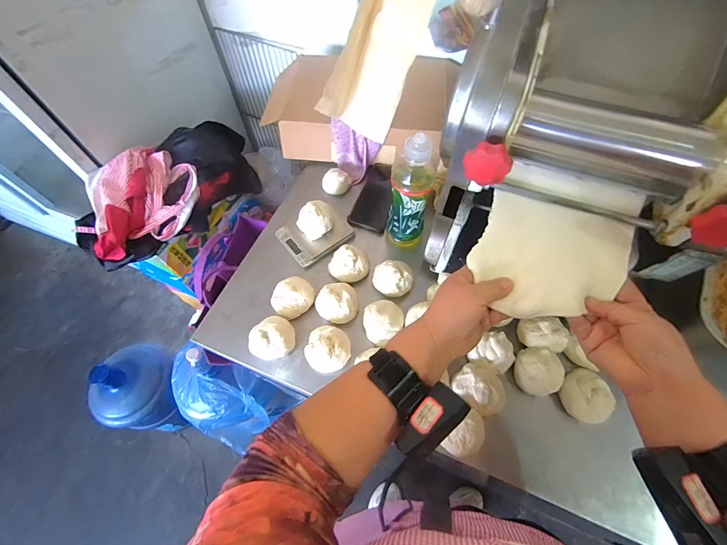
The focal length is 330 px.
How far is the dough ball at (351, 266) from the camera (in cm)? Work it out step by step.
Edge pixels: (327, 264), (369, 264)
Actual size ≈ 7.6 cm
Apparent size = 369 − 327 = 42 px
Depth = focal length × actual size ÷ apparent size = 330 × 7.6 ÷ 42 = 59.7 cm
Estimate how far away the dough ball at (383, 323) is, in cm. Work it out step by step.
Edge pixels: (382, 299), (382, 346)
Actual size ≈ 7.9 cm
Apparent size = 346 − 299 = 47 px
Depth = focal length × actual size ÷ apparent size = 330 × 7.9 ÷ 47 = 55.5 cm
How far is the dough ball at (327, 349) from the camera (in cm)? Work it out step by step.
Edge pixels: (327, 325), (327, 374)
Actual size ≈ 7.8 cm
Apparent size = 374 − 325 = 49 px
Depth = focal length × actual size ÷ apparent size = 330 × 7.8 ÷ 49 = 52.5 cm
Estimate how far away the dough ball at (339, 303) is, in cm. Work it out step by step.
Edge pixels: (314, 304), (358, 304)
Actual size ≈ 7.5 cm
Apparent size = 358 − 314 = 44 px
Depth = focal length × actual size ÷ apparent size = 330 × 7.5 ÷ 44 = 56.2 cm
